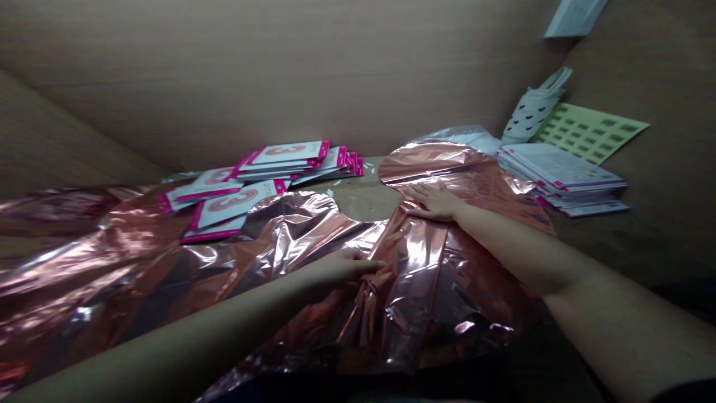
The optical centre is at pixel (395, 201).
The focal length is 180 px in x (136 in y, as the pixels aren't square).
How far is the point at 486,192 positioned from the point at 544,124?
338mm

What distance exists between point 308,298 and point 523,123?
696mm

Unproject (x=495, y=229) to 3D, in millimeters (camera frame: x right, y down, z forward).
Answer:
(146, 54, 261)

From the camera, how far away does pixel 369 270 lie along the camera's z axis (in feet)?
0.802

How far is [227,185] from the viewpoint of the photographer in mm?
448

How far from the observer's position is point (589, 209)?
15.05 inches

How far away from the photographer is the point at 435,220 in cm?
37.5

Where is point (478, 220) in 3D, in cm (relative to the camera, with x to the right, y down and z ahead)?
(13.5, 4.1, 29.2)

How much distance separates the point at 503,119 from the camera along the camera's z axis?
561 mm

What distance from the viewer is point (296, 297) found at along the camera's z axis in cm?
17.9

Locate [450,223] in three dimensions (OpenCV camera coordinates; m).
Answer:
(0.113, 0.059, 0.371)

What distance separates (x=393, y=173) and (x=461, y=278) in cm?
36.9

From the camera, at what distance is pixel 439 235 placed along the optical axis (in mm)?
345

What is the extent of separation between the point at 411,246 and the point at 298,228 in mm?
235

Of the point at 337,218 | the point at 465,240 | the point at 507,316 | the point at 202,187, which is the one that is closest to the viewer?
the point at 507,316

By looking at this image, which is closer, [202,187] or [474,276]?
[474,276]

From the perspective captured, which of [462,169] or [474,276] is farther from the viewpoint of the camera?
[462,169]

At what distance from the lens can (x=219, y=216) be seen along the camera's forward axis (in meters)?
0.378

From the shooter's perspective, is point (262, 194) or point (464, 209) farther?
point (262, 194)

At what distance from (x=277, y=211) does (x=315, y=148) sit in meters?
0.249

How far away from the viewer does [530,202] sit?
0.414 meters

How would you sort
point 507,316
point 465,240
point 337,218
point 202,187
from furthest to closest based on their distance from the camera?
point 202,187 → point 337,218 → point 465,240 → point 507,316

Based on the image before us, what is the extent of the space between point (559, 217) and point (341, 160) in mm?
545
